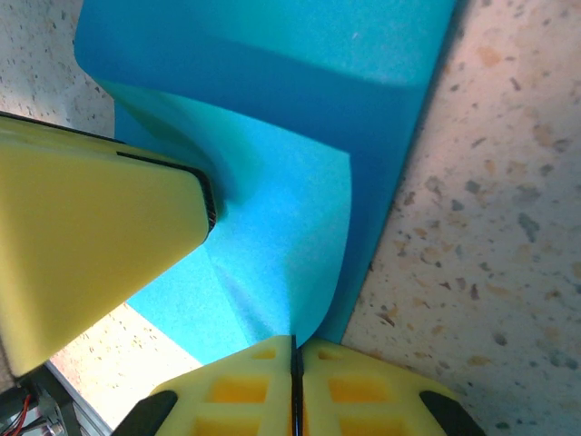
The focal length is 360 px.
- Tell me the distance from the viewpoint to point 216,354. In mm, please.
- 117 millimeters, roughly.
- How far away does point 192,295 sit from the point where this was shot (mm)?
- Somewhere near 115 millimeters.
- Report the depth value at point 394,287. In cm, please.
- 7.1 centimeters from the camera.
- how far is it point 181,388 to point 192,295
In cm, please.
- Somewhere around 5.4 centimeters.
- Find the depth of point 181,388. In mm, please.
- About 63 millimeters from the camera.
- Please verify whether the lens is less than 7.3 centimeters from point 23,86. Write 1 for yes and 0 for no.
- 0
